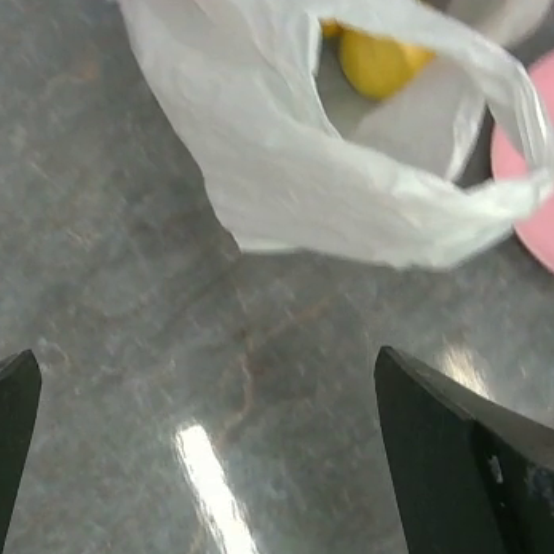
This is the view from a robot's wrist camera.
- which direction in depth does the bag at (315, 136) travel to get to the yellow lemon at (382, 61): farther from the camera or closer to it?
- Farther
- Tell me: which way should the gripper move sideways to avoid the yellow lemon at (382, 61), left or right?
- Left
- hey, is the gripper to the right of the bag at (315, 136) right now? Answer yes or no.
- No
